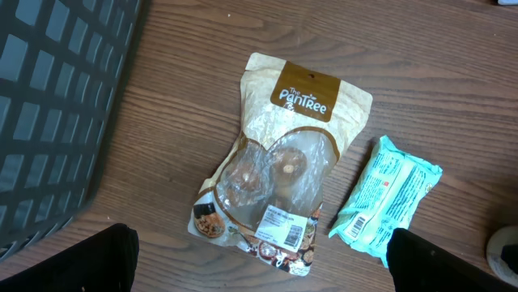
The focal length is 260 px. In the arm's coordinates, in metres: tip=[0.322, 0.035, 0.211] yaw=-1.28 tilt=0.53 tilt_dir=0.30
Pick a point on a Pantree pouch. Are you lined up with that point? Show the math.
Pantree pouch: at (304, 109)
Going straight down, the gripper lands at: (259, 191)
Gap right in the image: about 0.047 m
Gap up in the image: about 0.088 m
Image right, in the arm's axes = (cos(yaw), sin(yaw)) = (cos(-1.28), sin(-1.28)) = (0.287, -0.958)
Image up, in the arm's axes = (-sin(yaw), cos(yaw)) = (0.958, 0.287)
Move = gap right * image right + gap up * image up = 0.047 * (0.287, -0.958) + 0.088 * (0.958, 0.287) = (0.098, -0.020) m
Target = tip + move = (0.322, 0.035) + (0.098, -0.020) = (0.420, 0.015) m
Distance to move = sqrt(0.098^2 + (-0.020)^2) = 0.100 m
Lined up (within 0.02 m)? 0.100 >= 0.02, so no
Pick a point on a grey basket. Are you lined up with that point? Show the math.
Grey basket: at (65, 36)
Going straight down, the gripper lands at: (259, 191)
Gap right in the image: about -0.141 m
Gap up in the image: about 0.118 m
Image right, in the arm's axes = (cos(yaw), sin(yaw)) = (cos(-1.28), sin(-1.28)) = (0.287, -0.958)
Image up, in the arm's axes = (-sin(yaw), cos(yaw)) = (0.958, 0.287)
Move = gap right * image right + gap up * image up = -0.141 * (0.287, -0.958) + 0.118 * (0.958, 0.287) = (0.073, 0.169) m
Target = tip + move = (0.322, 0.035) + (0.073, 0.169) = (0.395, 0.204) m
Distance to move = sqrt(0.073^2 + 0.169^2) = 0.184 m
Lined up (within 0.02 m)? 0.184 >= 0.02, so no
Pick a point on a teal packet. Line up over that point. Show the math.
Teal packet: at (400, 177)
Going straight down, the gripper lands at: (259, 191)
Gap right in the image: about 0.151 m
Gap up in the image: about 0.017 m
Image right, in the arm's axes = (cos(yaw), sin(yaw)) = (cos(-1.28), sin(-1.28)) = (0.287, -0.958)
Image up, in the arm's axes = (-sin(yaw), cos(yaw)) = (0.958, 0.287)
Move = gap right * image right + gap up * image up = 0.151 * (0.287, -0.958) + 0.017 * (0.958, 0.287) = (0.060, -0.140) m
Target = tip + move = (0.322, 0.035) + (0.060, -0.140) = (0.382, -0.105) m
Distance to move = sqrt(0.060^2 + (-0.140)^2) = 0.152 m
Lined up before moving (within 0.02 m)? 0.152 >= 0.02, so no
